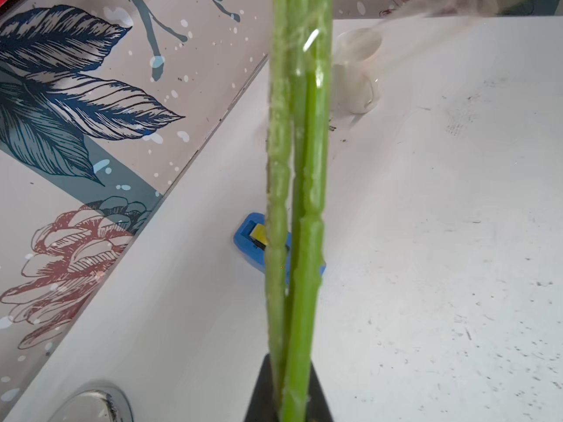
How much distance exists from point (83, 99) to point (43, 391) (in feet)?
1.335

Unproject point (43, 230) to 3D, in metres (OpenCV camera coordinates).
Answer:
(-0.363, 0.026, 0.455)

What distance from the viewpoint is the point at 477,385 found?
281 millimetres

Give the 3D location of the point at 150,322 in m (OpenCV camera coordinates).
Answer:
(-0.191, 0.151, 0.436)

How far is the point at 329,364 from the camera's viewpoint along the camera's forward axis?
33.2 cm

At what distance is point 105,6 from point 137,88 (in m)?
0.115

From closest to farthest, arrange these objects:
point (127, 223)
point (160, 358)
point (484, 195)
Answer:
point (484, 195)
point (160, 358)
point (127, 223)

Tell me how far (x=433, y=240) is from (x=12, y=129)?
0.562 meters

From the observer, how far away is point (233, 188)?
508 mm

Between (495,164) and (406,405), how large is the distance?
290 millimetres

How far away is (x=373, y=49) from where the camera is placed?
16.78 inches

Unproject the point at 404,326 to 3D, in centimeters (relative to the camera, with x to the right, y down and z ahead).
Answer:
(13.4, 11.6, 32.4)

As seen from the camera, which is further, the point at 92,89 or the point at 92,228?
the point at 92,228

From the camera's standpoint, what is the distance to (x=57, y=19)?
396 mm

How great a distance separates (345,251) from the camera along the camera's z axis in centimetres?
38.7

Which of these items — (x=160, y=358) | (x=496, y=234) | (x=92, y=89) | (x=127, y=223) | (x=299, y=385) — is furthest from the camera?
(x=127, y=223)

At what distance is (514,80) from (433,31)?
0.180 m

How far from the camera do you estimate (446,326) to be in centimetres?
31.1

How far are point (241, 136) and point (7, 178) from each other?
351 mm

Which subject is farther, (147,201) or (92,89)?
(147,201)

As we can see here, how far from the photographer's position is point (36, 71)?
0.395 metres

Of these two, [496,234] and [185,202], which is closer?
[496,234]

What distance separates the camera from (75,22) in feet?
1.354
